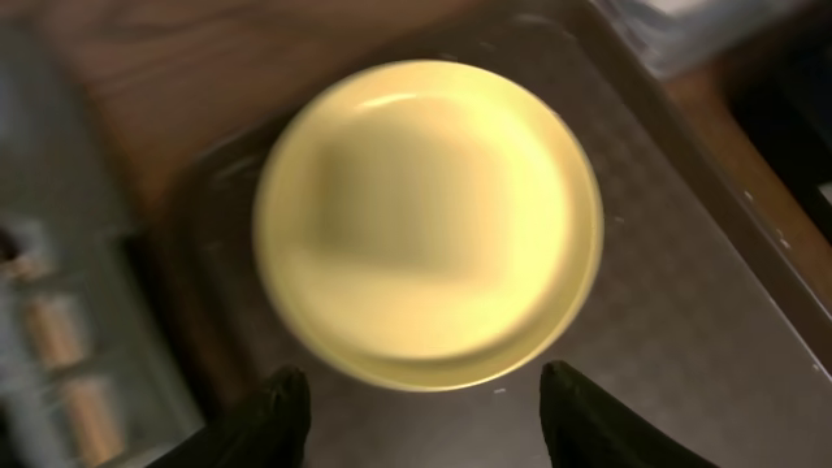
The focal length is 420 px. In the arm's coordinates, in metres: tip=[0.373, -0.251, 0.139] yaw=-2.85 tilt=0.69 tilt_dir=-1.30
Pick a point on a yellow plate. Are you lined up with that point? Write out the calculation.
Yellow plate: at (429, 221)
Spot straight below the gripper: (413, 356)
Offset right in the picture ≈ 0.009 m
Offset up in the picture ≈ 0.076 m
Picture right, in the arm's axes = (cos(yaw), sin(yaw)) = (cos(-2.85), sin(-2.85)) = (-0.958, -0.287)
Picture up, in the arm's axes = (-sin(yaw), cos(yaw)) = (0.287, -0.958)
Move = offset right × picture right + offset up × picture up = 0.009 × (-0.958, -0.287) + 0.076 × (0.287, -0.958) = (0.013, -0.075) m
Goal = tip + move = (0.373, -0.251) + (0.013, -0.075) = (0.386, -0.326) m
Length of the move = √(0.013² + (-0.075)²) = 0.076 m
Lined up (within 0.02 m)? 0.076 ≥ 0.02, so no
